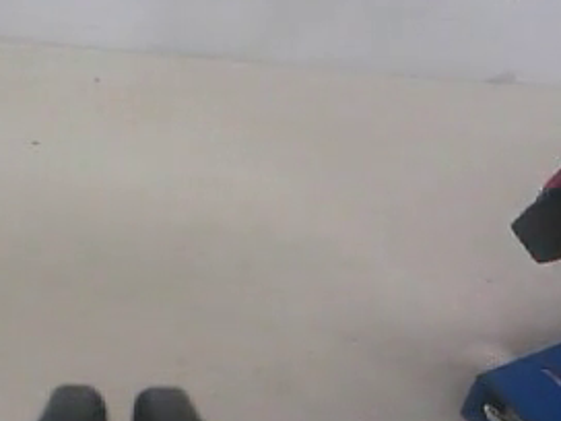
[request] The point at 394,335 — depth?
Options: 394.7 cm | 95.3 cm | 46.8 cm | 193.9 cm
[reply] 46.8 cm
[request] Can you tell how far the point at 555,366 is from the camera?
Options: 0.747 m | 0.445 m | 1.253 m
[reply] 0.445 m
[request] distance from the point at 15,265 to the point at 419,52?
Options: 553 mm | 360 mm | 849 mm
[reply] 360 mm
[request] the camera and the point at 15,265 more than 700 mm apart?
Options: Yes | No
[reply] No
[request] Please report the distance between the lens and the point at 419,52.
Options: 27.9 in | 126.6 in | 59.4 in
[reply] 27.9 in
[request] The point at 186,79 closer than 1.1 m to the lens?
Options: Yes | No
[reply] Yes
